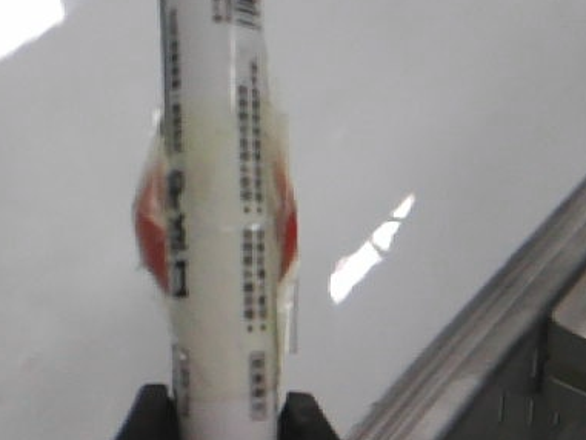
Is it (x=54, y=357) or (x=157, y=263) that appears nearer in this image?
(x=157, y=263)

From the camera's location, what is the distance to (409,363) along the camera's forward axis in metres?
0.22

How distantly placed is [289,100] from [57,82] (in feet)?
0.23

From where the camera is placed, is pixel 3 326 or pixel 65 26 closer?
pixel 3 326

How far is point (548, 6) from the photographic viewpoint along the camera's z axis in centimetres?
30.3

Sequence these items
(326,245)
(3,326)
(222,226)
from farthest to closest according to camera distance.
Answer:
(326,245) > (3,326) > (222,226)

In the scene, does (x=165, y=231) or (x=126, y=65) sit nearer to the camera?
(x=165, y=231)

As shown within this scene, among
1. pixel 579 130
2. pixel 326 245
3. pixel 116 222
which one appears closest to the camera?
pixel 116 222

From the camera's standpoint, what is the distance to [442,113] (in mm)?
259

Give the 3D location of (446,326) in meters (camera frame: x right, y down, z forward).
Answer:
(0.046, 0.032, 0.231)

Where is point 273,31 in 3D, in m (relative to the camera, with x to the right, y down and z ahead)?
(-0.006, -0.058, 0.236)

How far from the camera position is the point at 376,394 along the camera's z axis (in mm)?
212

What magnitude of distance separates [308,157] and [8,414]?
111 mm

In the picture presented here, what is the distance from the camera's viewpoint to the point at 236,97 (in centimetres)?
10.8

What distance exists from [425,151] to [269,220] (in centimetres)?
14.9

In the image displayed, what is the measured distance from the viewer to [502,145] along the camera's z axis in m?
0.27

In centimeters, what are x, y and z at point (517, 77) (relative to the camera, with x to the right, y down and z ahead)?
(8.0, -5.1, 28.2)

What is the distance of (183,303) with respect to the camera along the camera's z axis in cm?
10.7

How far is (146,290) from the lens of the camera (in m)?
0.19

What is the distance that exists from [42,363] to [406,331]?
0.10 metres

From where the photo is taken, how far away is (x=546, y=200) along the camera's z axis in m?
0.27

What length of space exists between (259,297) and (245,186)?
0.052 ft

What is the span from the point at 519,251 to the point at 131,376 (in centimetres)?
13.7
